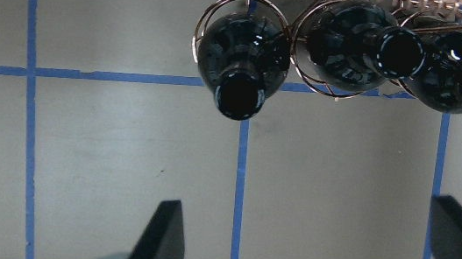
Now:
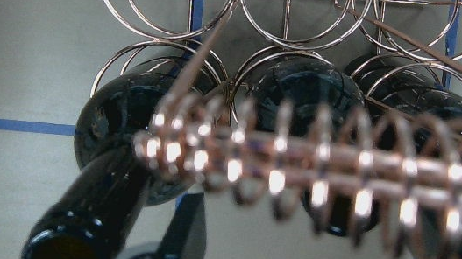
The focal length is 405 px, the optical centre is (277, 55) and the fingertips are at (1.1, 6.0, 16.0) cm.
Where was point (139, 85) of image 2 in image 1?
[236, 20]
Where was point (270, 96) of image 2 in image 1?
[330, 27]
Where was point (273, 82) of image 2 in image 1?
[330, 17]
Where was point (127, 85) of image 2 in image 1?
[227, 22]
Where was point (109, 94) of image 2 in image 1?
[216, 29]
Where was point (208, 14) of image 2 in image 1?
out of view
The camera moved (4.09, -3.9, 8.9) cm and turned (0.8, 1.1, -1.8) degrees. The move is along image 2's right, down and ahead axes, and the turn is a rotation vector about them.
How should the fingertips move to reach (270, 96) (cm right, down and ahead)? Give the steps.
Same point in image 1: (330, 27)
Lens distortion: small
Without the rotation = (330, 27) rotated by (-0.8, -1.1, 1.8) degrees = (323, 34)
Parallax in y = 34 - 96 = -62 px
Pixels from centre = 34 - 55 = -21 px
Depth = (focal length × move down - pixels from centre × move ahead) / parallax = (405 × (-3.9) - (-21) × 8.9) / (-62) = (-1579.5 - (-186.9)) / (-62) = -1392.6 / (-62) = 22.5 cm
Right of the camera = (x - centre x) × depth / focal length = (270 - 277) × 22.5 / 405 = -0.4 cm
Down from the camera = (y - centre y) × depth / focal length = (96 - 55) × 22.5 / 405 = 2.3 cm
From the fingertips = (right, down, depth) - fingertips = (-0.4, 2.3, 22.5) - (1.1, 6.0, 16.0) = (-1.5, -3.7, 6.5) cm
Would the fingertips close on that exact spot? no
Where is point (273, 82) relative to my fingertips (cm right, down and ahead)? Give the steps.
Same point in image 1: (330, 17)
Lens distortion: small
Without the rotation = (330, 17) rotated by (-0.8, -1.1, 1.8) degrees = (323, 24)
Parallax in y = 24 - 82 = -58 px
Pixels from centre = 24 - 55 = -31 px
Depth = (focal length × move down - pixels from centre × move ahead) / parallax = (405 × (-3.9) - (-31) × 8.9) / (-58) = (-1579.5 - (-275.9)) / (-58) = -1303.6 / (-58) = 22.5 cm
Right of the camera = (x - centre x) × depth / focal length = (273 - 277) × 22.5 / 405 = -0.2 cm
Down from the camera = (y - centre y) × depth / focal length = (82 - 55) × 22.5 / 405 = 1.5 cm
From the fingertips = (right, down, depth) - fingertips = (-0.2, 1.5, 22.5) - (1.1, 6.0, 16.0) = (-1.3, -4.5, 6.5) cm
Would the fingertips close on that exact spot? no
